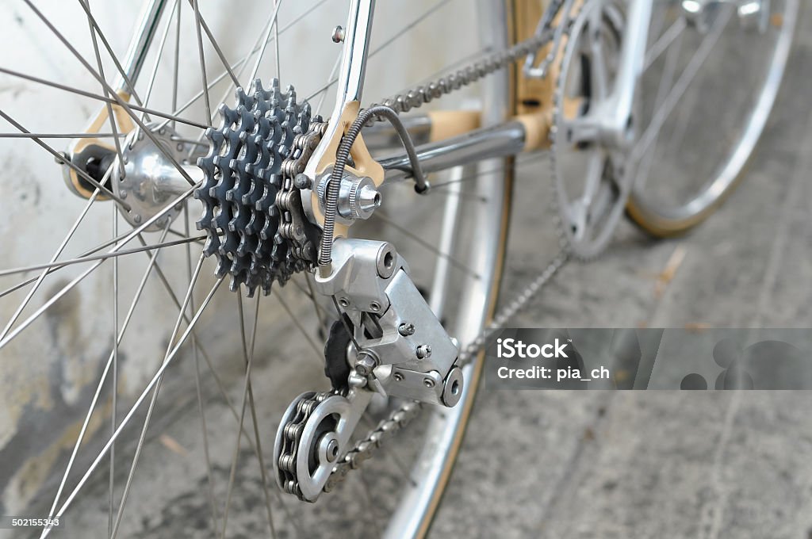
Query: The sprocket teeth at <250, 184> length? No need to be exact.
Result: ~91 mm
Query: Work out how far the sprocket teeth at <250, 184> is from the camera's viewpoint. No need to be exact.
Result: ~504 mm
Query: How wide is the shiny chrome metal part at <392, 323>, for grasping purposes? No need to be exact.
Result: ~37 mm
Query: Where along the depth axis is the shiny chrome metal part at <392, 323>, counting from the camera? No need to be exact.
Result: ~521 mm
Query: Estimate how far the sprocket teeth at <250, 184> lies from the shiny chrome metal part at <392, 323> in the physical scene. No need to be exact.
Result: ~86 mm
